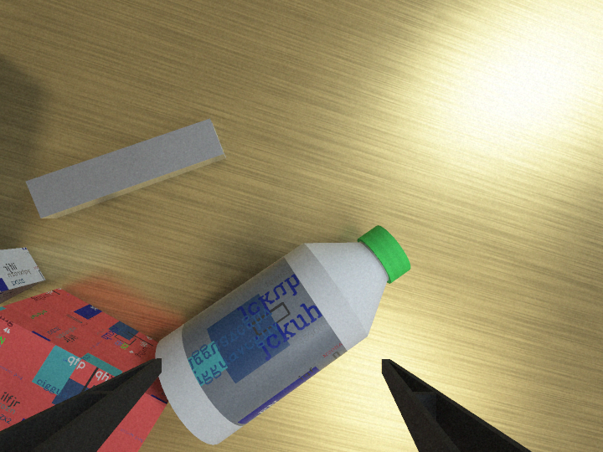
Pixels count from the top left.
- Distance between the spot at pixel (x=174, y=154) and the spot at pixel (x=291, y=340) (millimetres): 120 millimeters
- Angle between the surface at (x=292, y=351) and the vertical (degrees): 81 degrees
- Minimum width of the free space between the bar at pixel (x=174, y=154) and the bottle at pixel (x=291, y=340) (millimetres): 67 millimeters
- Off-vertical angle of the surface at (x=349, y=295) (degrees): 57 degrees
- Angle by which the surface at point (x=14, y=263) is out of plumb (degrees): 0 degrees
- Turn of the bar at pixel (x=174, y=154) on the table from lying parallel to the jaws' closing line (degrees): 21 degrees
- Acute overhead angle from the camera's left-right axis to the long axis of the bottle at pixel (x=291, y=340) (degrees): 34 degrees
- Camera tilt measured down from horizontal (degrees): 84 degrees
